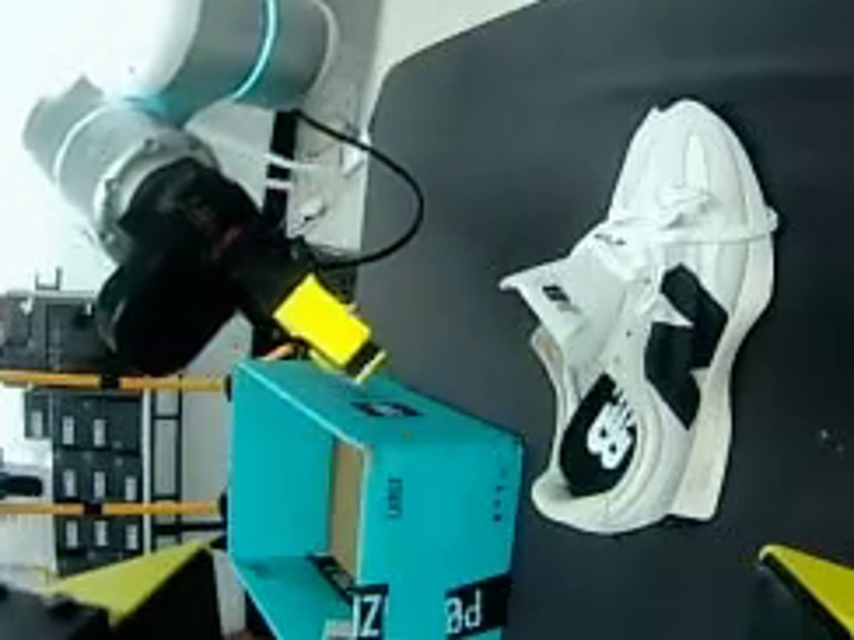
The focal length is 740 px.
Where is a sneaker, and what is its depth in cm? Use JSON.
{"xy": [656, 299], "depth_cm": 42.7}
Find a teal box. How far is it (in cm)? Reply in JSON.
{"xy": [376, 494], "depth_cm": 57.1}
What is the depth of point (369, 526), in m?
0.568
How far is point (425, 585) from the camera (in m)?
0.604
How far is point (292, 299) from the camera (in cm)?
34.4
